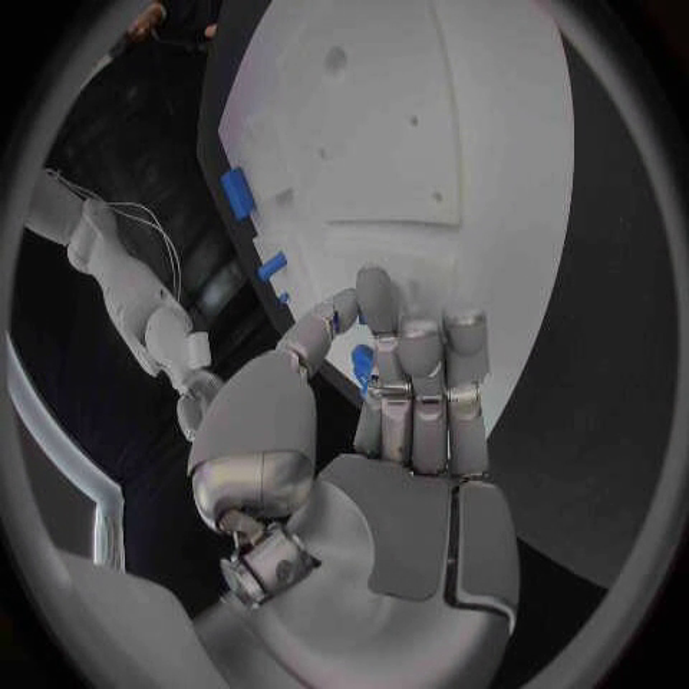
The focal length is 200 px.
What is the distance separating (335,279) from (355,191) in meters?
0.088

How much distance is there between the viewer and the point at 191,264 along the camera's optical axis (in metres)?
0.802

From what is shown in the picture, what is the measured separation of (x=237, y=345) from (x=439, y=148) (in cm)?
148.4

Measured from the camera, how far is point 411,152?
0.074 meters

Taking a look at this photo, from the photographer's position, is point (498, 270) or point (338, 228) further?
point (338, 228)

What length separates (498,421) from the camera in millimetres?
136

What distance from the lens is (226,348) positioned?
1266 mm

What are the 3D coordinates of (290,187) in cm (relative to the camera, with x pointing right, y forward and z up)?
(-5.6, 16.1, 12.3)

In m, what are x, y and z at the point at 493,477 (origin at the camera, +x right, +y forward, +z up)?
(0.175, 0.178, -0.128)

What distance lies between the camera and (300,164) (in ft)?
0.446

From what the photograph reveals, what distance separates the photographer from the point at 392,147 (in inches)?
3.09

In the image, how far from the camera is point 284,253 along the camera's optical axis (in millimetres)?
229

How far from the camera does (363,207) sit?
11.5 cm

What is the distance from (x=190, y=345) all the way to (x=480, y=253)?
0.358 meters

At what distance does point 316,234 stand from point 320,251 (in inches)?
0.61

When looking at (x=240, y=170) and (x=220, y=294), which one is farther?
(x=220, y=294)

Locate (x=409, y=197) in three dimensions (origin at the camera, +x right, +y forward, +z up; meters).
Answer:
(0.032, 0.089, 0.063)

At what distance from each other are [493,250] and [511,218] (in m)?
0.017

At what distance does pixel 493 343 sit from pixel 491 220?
0.062 meters

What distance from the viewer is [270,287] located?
0.452 meters

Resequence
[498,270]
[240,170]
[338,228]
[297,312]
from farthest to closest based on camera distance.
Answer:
1. [297,312]
2. [240,170]
3. [338,228]
4. [498,270]

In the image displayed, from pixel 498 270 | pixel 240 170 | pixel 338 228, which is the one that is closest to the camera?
pixel 498 270
